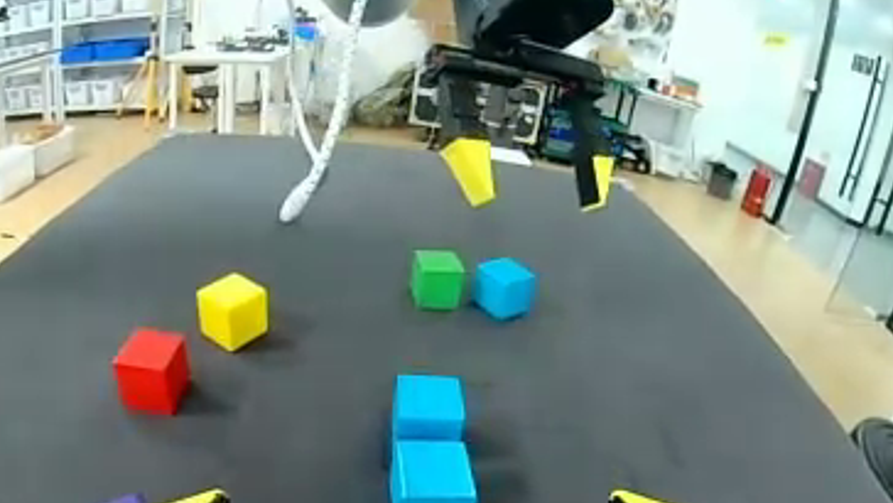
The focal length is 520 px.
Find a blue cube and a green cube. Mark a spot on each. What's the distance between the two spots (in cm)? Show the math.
Blue cube: pixel (430, 472), depth ≈ 20.0 cm
Green cube: pixel (435, 268), depth ≈ 35.0 cm
Gap in the image plane ≈ 9.4 cm
Depth gap = 35.0 - 20.0 = 15.0 cm
Distance = sqrt(gap in the image plane^2 + depth gap^2) = sqrt(9.4^2 + 15.0^2) = 17.7 cm
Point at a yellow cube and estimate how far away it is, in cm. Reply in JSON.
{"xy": [234, 305], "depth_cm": 27.4}
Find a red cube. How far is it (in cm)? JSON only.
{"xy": [153, 361], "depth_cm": 22.3}
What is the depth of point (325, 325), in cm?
32.4
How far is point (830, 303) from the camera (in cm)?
250.2
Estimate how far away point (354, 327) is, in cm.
32.7
